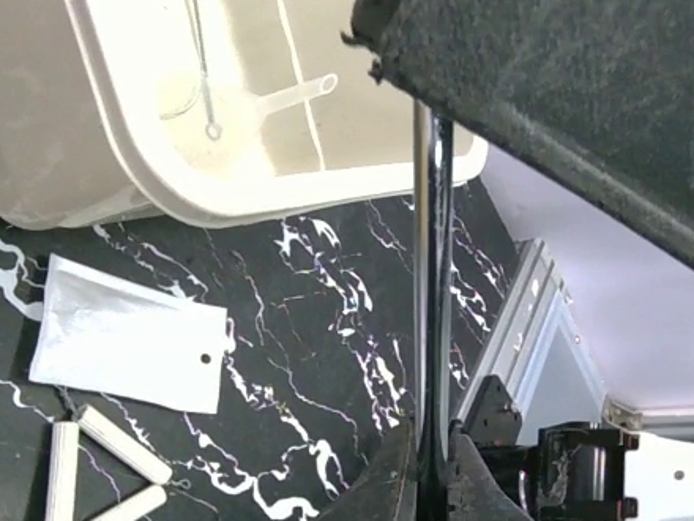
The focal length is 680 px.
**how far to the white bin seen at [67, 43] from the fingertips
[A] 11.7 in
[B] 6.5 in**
B

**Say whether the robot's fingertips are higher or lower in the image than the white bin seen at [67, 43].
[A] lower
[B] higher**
A

